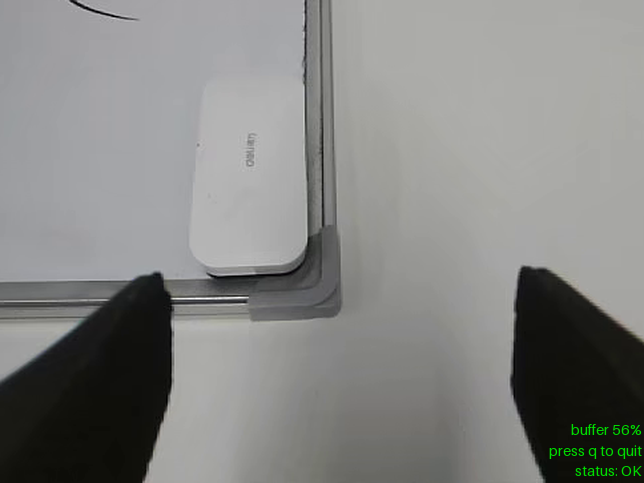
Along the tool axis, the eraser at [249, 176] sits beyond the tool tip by 24.5 cm.
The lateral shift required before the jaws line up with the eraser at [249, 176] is 4.9 cm left.
